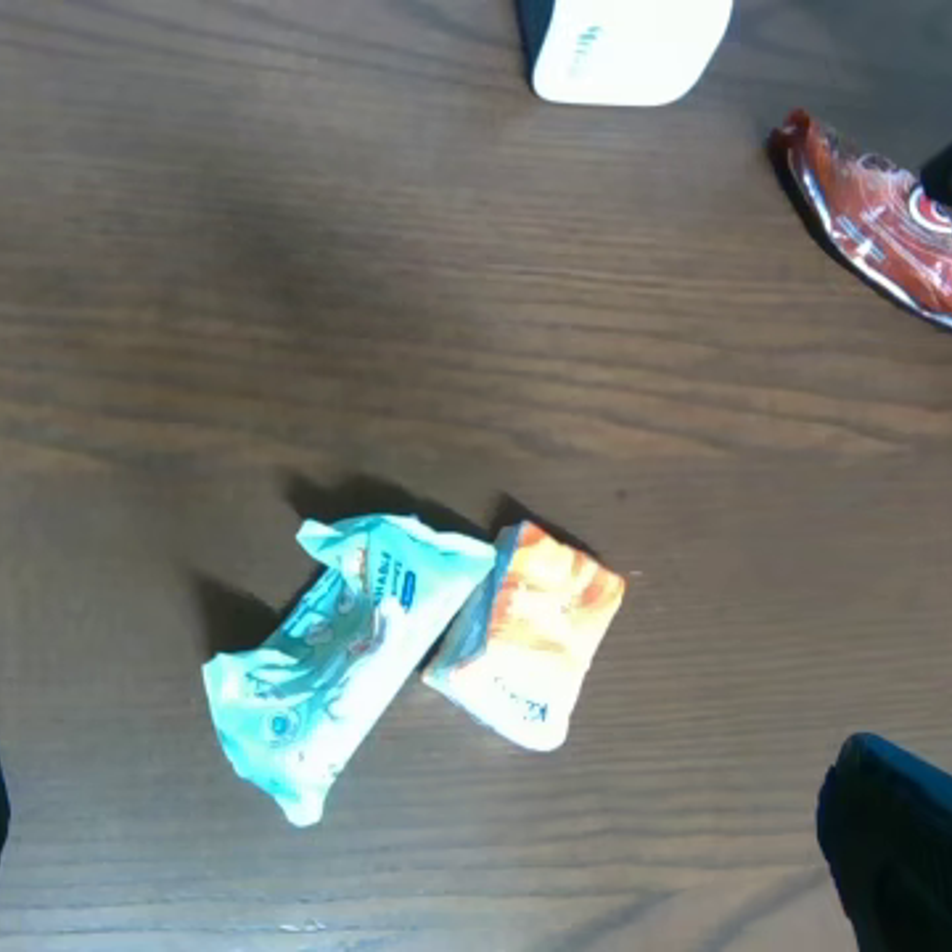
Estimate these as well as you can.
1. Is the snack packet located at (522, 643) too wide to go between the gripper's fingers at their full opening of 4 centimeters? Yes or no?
yes
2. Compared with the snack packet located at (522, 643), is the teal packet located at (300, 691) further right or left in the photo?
left
